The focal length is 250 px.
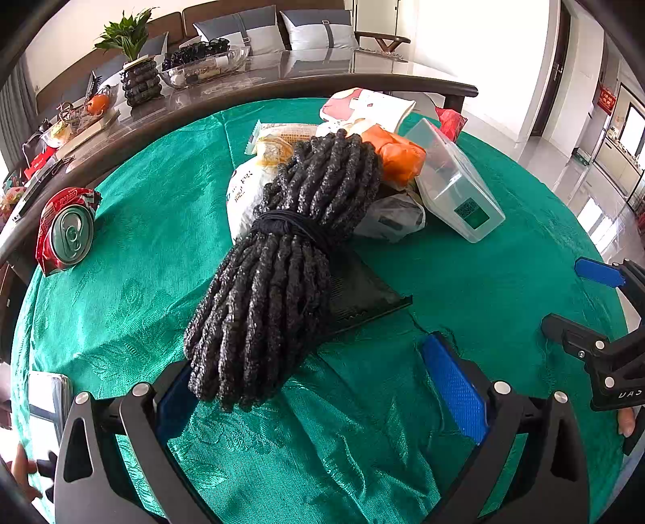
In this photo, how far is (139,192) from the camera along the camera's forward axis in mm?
189

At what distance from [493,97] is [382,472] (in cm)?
265.3

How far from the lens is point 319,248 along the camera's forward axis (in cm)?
9.0

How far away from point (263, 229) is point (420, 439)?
4.32 inches

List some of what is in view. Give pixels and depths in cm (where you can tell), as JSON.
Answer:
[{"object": "long dark table", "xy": [282, 80], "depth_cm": 31.1}, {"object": "orange bag", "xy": [398, 154], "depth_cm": 10.7}, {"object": "red can", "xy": [68, 230]}, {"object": "clear plastic box", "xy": [454, 189]}, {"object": "black packet", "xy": [363, 297], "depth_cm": 11.0}, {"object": "green tablecloth", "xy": [121, 250], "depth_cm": 14.6}]

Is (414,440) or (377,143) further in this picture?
(377,143)

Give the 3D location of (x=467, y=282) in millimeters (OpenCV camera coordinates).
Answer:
(87, 7, 130)

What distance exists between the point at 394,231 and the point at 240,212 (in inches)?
3.28

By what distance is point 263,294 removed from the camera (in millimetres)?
74

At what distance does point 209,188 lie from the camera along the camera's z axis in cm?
18.1

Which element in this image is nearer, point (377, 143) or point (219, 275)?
point (219, 275)

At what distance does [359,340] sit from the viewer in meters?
0.11

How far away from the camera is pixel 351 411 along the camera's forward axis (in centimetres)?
9.2

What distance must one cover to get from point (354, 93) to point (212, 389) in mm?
203

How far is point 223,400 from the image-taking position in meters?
0.07

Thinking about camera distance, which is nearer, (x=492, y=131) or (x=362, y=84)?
(x=362, y=84)

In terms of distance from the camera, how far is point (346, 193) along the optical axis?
0.09 m

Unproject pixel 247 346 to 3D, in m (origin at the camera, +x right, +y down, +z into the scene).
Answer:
(-0.022, 0.022, 0.068)
